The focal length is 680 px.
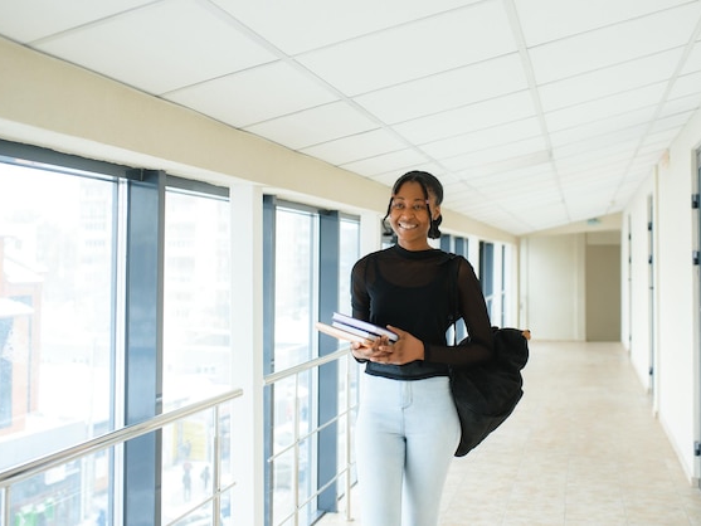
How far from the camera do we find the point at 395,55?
1.52m

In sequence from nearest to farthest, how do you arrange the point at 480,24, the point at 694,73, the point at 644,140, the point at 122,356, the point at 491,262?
1. the point at 480,24
2. the point at 122,356
3. the point at 694,73
4. the point at 644,140
5. the point at 491,262

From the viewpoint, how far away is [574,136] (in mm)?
3053

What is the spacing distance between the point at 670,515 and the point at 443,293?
2133 millimetres

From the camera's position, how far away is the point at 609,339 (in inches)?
405

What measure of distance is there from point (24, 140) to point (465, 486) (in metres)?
2.59

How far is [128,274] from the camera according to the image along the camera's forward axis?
1.83 meters

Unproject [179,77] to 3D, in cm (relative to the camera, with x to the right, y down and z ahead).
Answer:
(-36, -39, 141)

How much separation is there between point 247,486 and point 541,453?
219 centimetres

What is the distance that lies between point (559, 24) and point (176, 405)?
59.0 inches

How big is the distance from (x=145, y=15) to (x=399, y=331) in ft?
2.24

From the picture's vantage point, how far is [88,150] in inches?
58.0

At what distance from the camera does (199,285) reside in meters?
2.18

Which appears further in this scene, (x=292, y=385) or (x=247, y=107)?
(x=292, y=385)

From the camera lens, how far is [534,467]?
140 inches

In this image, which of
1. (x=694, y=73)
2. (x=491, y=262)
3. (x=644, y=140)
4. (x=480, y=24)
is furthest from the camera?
(x=491, y=262)

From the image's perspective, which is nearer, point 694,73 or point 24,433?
point 24,433

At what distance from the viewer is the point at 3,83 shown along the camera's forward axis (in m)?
1.12

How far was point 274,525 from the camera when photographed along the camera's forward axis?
2676mm

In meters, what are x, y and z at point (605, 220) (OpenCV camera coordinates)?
(3.51, -0.58, 9.44)

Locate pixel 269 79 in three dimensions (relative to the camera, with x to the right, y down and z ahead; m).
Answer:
(-0.18, -0.41, 1.52)

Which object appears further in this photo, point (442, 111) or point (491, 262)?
point (491, 262)

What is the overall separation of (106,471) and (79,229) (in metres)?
0.64
